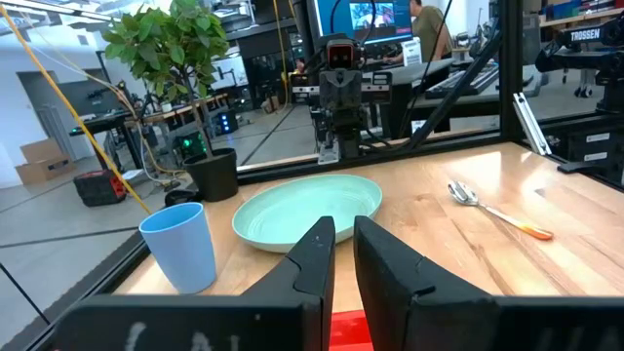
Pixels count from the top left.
The camera sees the spot at x=256, y=187 at a depth of 0.74 metres.
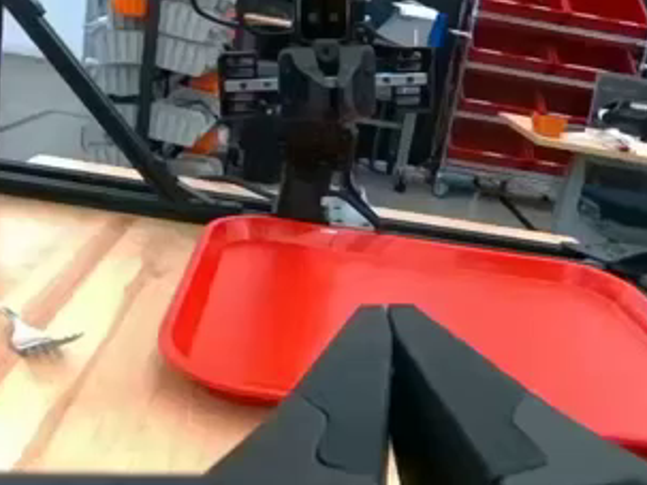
The camera sees the spot at x=539, y=263 at a depth of 0.75 metres.
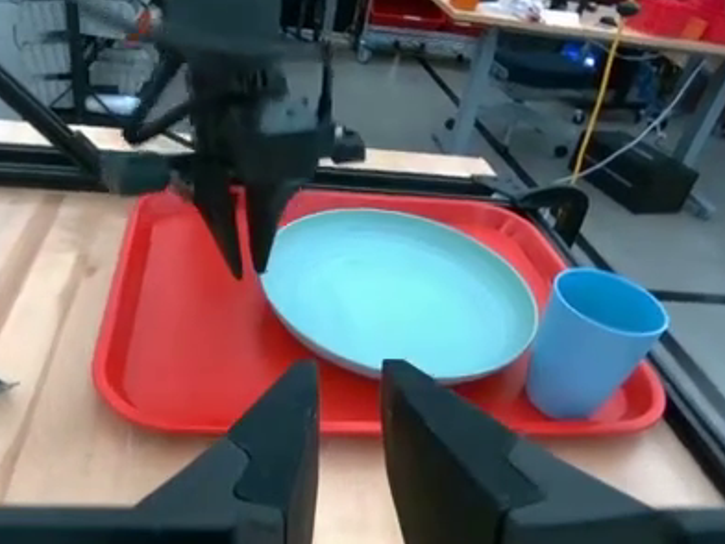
The camera sees the spot at x=36, y=17 at a depth of 2.30 metres.
